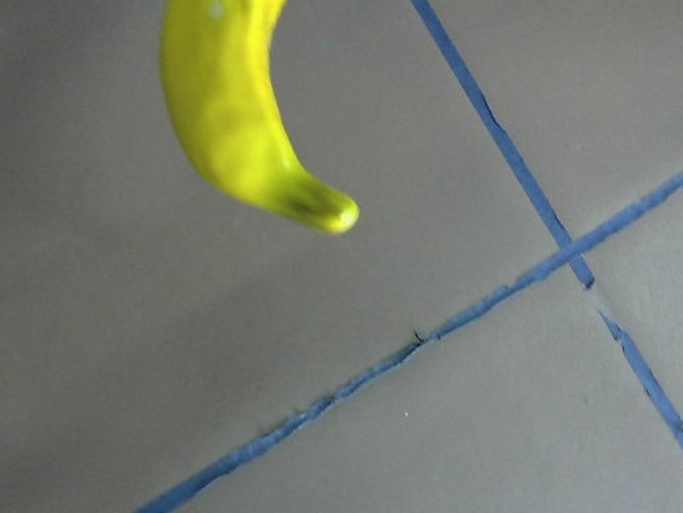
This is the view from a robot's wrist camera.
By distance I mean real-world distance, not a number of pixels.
Question: Please give distance of point (254, 0) from point (117, 367). Write numbers in words.
Answer: Twenty-one centimetres

Question: What depth does the camera see point (273, 133) at? Write numbers in words.
Answer: Nineteen centimetres

Question: does point (517, 399) exceed 88 centimetres in distance from the camera
Answer: No

Question: I need to know: is point (2, 167) nearer the camera than point (607, 19) is?
Answer: Yes

Question: depth from camera for point (254, 0)
Write numbers in words.
Answer: Nineteen centimetres

